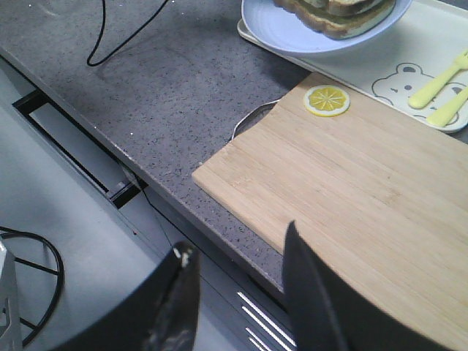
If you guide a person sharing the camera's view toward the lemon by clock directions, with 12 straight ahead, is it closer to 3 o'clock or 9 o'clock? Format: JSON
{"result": "3 o'clock"}

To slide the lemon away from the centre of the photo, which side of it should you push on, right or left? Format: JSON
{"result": "left"}

